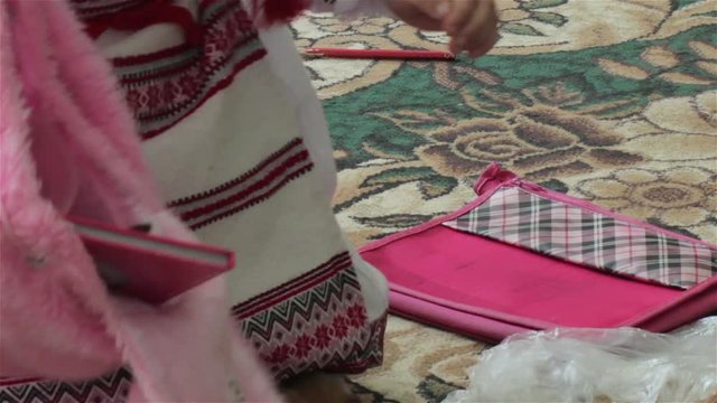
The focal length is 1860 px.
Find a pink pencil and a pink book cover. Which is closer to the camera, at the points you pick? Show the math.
Pink pencil: at (380, 54), depth ≈ 228.4 cm
Pink book cover: at (149, 261), depth ≈ 118.6 cm
Compare the depths: 118.6 < 228.4
Closer: pink book cover
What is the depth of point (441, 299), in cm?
167.1
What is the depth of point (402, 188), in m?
1.906
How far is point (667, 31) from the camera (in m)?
2.334
